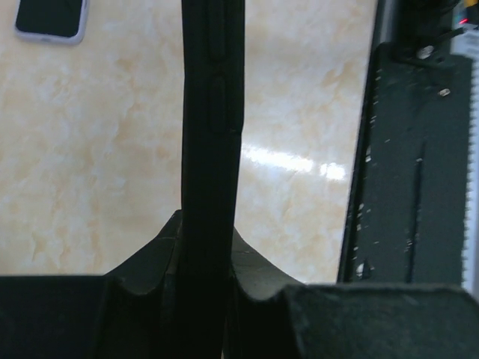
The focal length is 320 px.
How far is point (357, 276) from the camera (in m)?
0.335
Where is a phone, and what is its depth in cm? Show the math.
Location: (50, 19)
Edge pixels: (15, 22), (85, 22)
Size in the image = 85 - 15 = 70 px
True size ~ 7.8 cm
Depth = focal length * true size / size in the image = 320 * 7.8 / 70 = 35.7 cm
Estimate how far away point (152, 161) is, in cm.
34.7
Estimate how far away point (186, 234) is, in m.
0.076
